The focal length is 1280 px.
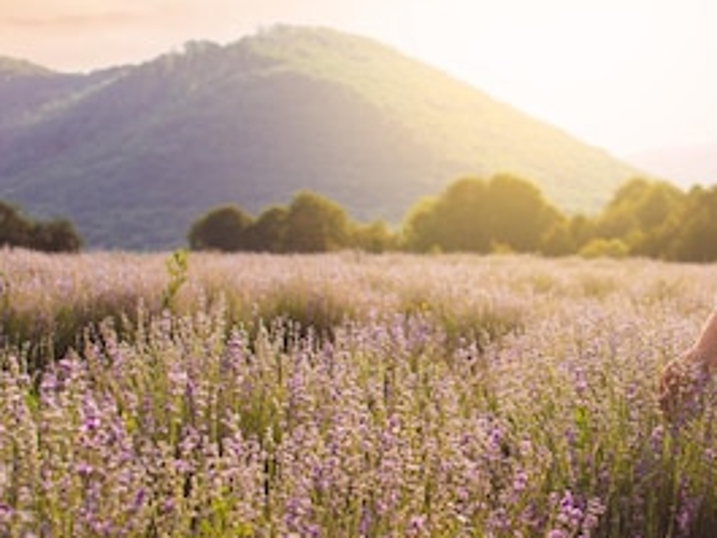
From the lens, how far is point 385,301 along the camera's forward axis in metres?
7.42

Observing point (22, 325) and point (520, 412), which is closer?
point (520, 412)

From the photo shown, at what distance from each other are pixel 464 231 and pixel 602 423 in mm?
53230

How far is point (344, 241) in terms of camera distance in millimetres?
46767

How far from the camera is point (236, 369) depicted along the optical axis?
4372 mm

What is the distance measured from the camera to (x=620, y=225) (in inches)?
1992

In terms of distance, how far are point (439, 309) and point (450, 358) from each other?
1.05m

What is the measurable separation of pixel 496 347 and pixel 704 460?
2.63 m

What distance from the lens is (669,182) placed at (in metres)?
53.2

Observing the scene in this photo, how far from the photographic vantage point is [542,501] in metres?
3.26

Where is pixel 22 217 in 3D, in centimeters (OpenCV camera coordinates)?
(-888, -137, 3586)

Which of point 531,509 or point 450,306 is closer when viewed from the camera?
point 531,509

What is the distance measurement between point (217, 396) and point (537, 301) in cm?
397

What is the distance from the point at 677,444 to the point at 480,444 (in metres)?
0.74

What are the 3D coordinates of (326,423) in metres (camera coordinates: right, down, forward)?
(-0.09, 0.44, 3.73)

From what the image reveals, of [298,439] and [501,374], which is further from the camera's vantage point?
[501,374]

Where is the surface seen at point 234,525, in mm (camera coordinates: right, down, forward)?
(-235, 494, 2510)

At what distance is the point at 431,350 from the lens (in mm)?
5640

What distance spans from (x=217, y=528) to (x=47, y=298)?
15.8ft

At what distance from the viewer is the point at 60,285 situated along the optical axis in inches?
292

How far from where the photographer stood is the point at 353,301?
756cm

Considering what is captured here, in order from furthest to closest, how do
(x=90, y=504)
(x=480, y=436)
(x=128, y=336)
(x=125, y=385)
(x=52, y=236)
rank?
(x=52, y=236) > (x=128, y=336) > (x=125, y=385) > (x=480, y=436) > (x=90, y=504)

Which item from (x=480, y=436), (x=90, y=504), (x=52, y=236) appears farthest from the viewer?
(x=52, y=236)
